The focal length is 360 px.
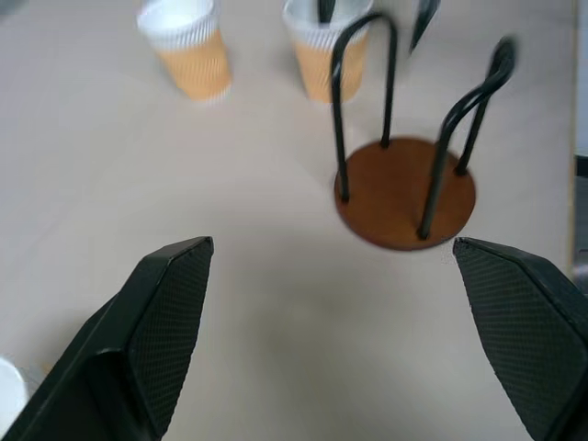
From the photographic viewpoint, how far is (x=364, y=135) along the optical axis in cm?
31.6

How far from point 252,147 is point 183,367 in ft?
0.898

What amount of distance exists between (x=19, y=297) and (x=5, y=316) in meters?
0.017

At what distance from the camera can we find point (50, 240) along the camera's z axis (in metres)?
0.321

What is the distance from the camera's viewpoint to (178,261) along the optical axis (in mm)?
79

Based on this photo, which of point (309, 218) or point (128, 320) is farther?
point (309, 218)

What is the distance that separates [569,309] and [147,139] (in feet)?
1.231

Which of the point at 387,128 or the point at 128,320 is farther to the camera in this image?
the point at 387,128

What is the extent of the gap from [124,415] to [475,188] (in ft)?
0.865

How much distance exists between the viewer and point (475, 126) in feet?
0.743

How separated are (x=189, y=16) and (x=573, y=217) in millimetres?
372

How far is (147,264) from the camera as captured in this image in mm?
76

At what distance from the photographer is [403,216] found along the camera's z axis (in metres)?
0.260

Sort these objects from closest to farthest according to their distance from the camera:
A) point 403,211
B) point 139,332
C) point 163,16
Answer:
1. point 139,332
2. point 403,211
3. point 163,16

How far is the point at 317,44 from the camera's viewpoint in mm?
289

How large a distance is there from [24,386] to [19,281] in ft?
0.619

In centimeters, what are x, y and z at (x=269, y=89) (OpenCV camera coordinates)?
(-2.5, -13.6, 37.2)

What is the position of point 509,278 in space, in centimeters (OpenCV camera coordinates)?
(4.7, 1.2, 7.8)

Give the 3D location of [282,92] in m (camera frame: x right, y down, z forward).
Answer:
(-0.012, -0.131, 0.365)

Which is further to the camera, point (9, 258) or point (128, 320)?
point (9, 258)

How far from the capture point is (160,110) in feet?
1.265

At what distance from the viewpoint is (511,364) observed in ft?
0.251

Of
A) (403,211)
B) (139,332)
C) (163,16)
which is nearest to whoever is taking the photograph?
(139,332)
